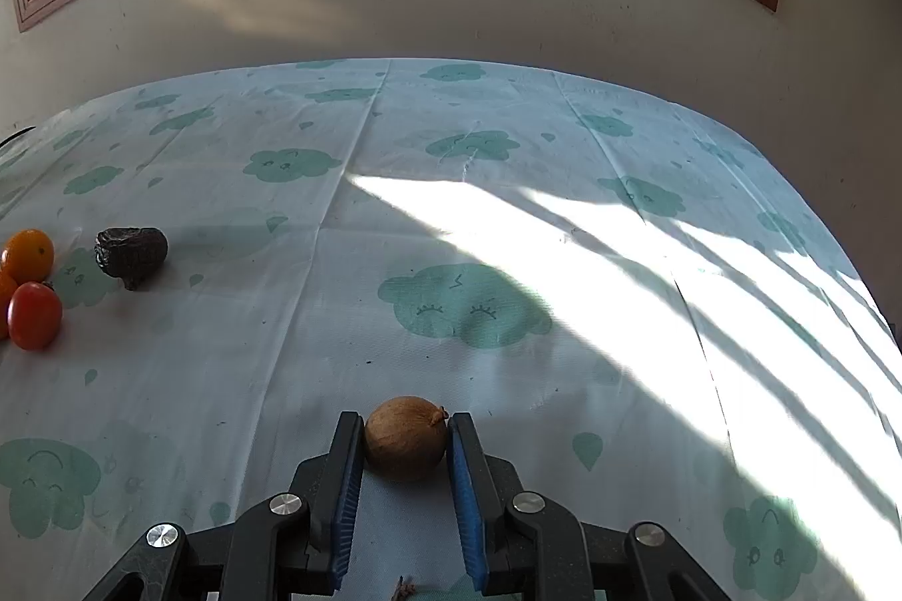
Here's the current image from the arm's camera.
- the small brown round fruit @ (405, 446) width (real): 2 cm
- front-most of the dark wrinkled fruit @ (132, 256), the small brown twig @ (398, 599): The small brown twig
